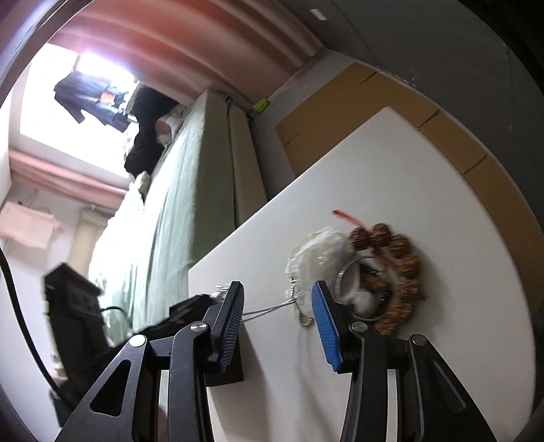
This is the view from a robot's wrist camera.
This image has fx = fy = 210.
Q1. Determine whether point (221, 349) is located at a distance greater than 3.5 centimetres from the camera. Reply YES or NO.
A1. YES

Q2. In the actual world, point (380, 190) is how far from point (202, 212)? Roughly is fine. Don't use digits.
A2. forty-six centimetres

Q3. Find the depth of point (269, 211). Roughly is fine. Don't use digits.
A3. twenty-seven centimetres

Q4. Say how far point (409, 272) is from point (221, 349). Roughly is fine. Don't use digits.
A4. twelve centimetres

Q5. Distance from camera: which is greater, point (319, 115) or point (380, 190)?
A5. point (319, 115)

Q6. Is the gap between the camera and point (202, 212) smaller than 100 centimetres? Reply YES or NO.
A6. YES

